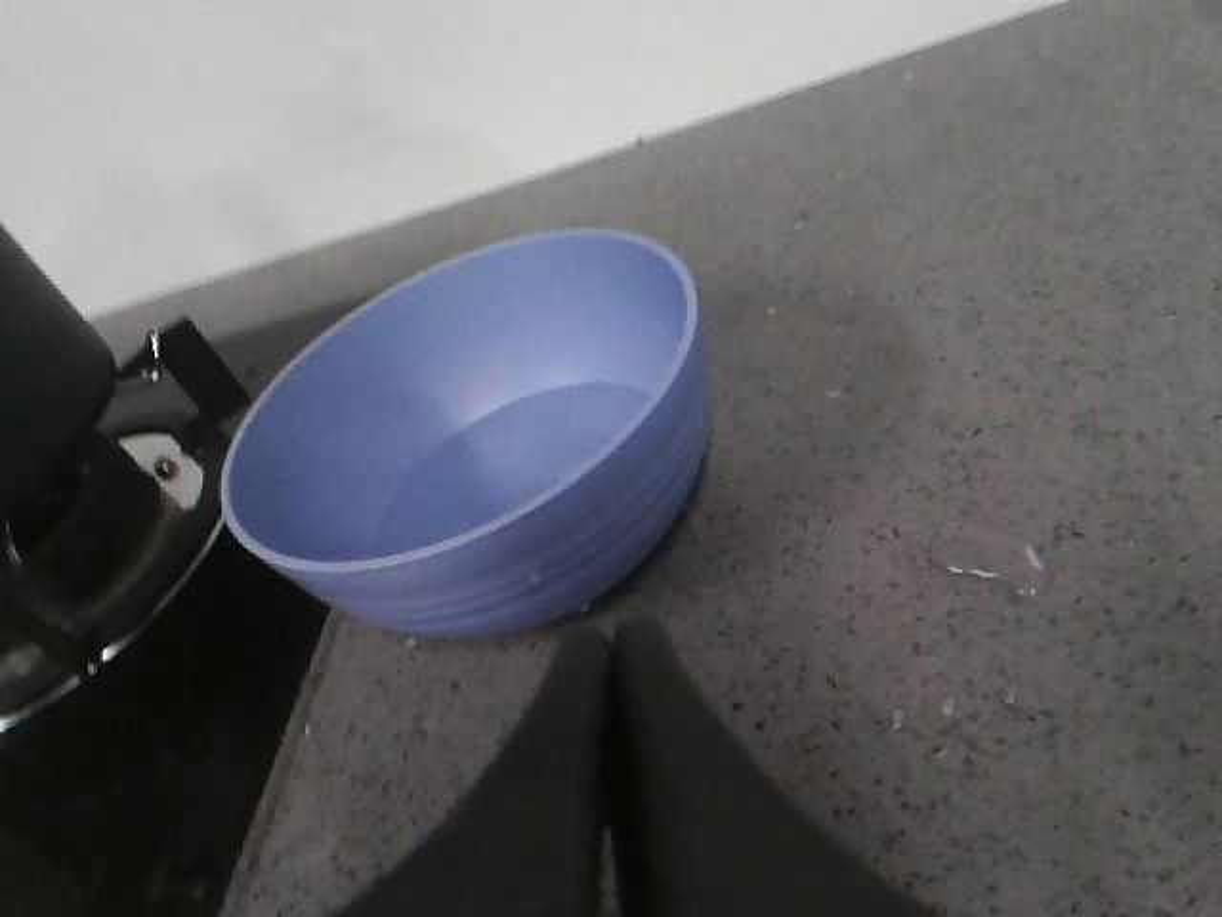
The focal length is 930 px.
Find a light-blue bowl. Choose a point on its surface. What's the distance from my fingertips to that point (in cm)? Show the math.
Where the fingertips would meet: pixel (623, 692), depth ≈ 11.7 cm
Light-blue bowl: pixel (464, 463), depth ≈ 33.6 cm
Ahead = object depth - fingertip depth = 33.6 - 11.7 = 21.9 cm
Right of the fingertips ≈ -5.6 cm
Down from the fingertips ≈ -2.3 cm
Straight-line distance = √(ahead² + right² + down²) = √(21.9² + (-5.6)² + (-2.3)²) = 22.7 cm
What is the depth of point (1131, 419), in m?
0.266
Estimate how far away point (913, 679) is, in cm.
23.1
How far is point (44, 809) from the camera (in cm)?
29.6
